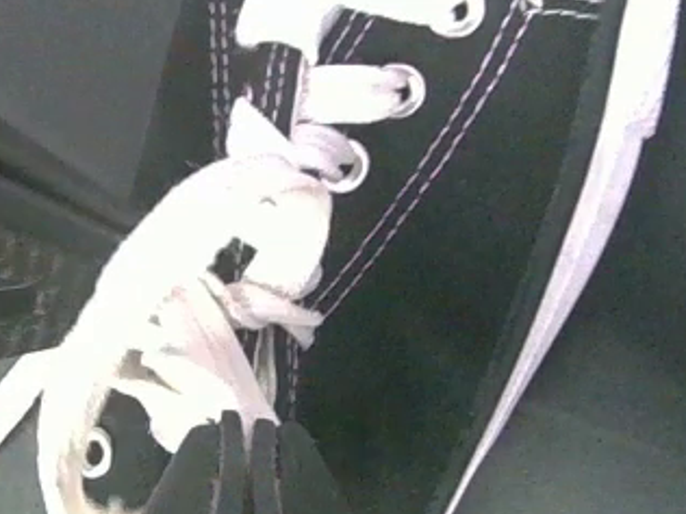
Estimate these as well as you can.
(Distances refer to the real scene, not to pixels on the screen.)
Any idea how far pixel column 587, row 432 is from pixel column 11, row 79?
15.9 cm.
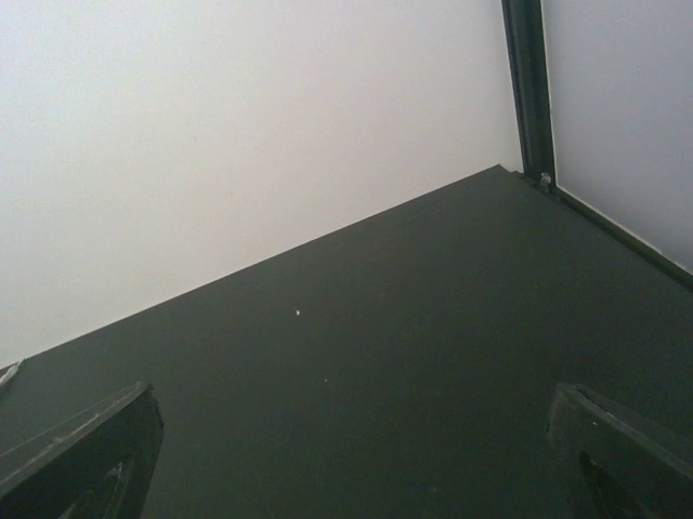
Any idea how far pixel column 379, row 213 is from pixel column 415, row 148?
9.8 cm.
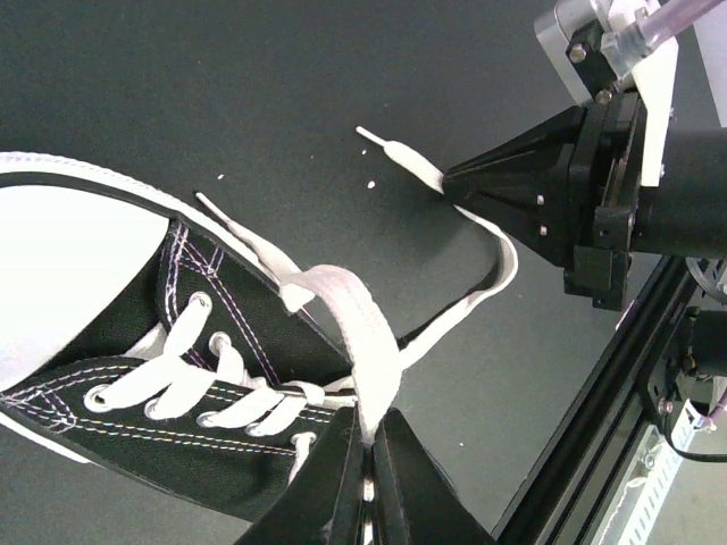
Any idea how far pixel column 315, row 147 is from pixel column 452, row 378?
15.4 cm.
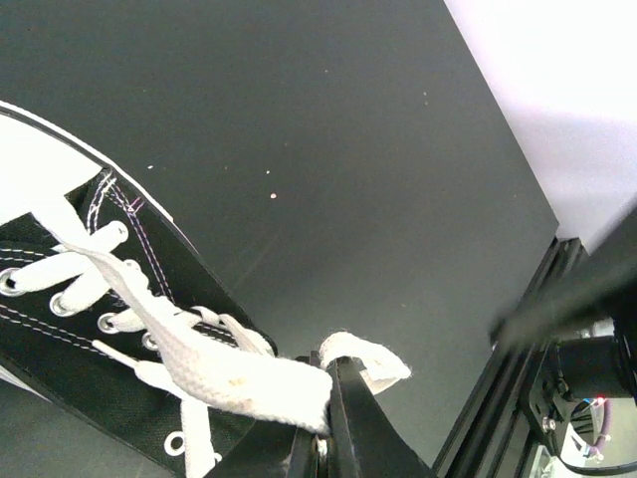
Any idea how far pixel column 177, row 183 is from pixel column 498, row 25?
61.8 cm.
